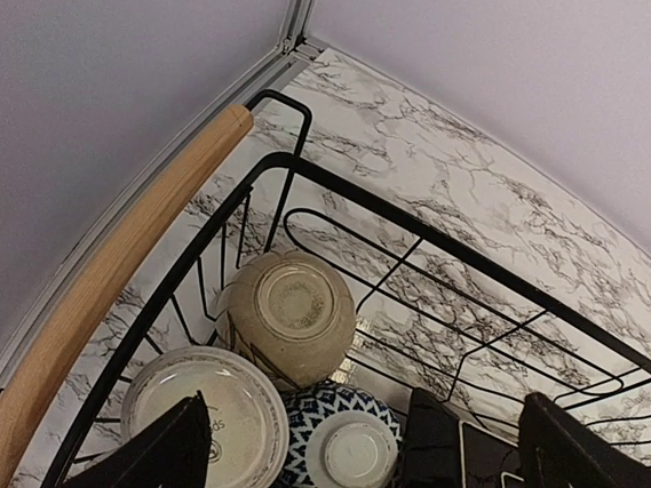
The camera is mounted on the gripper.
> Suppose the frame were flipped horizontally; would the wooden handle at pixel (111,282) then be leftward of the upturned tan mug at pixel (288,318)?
no
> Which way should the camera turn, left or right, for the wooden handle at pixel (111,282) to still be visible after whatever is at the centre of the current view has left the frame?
left
